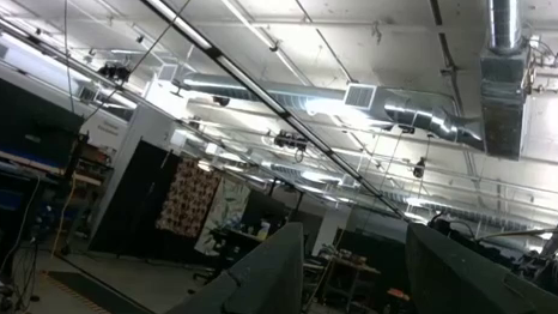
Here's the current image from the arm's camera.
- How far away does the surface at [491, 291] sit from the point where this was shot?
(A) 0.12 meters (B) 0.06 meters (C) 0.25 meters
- B
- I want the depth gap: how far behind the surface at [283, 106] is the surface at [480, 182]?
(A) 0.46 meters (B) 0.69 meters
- B
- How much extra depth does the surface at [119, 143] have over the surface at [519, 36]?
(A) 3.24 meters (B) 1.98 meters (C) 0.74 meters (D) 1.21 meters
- A
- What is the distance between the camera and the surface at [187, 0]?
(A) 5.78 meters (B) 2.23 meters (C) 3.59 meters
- C
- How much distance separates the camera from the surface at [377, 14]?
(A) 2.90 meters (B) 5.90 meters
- A
